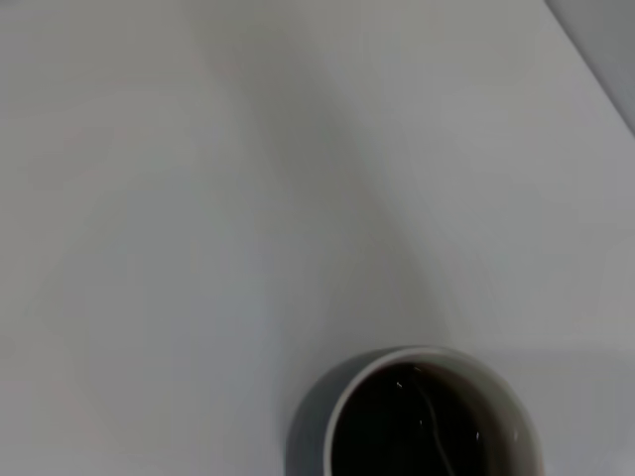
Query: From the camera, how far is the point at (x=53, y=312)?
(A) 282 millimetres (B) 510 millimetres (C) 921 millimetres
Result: (A)
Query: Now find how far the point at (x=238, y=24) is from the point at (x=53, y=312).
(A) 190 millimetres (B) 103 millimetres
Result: (A)
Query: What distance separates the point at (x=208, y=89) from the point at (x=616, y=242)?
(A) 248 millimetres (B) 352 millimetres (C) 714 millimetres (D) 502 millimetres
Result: (A)
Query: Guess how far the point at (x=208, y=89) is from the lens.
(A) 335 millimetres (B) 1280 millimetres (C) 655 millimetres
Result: (A)
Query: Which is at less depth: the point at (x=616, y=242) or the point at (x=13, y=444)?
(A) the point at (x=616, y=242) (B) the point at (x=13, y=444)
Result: (B)
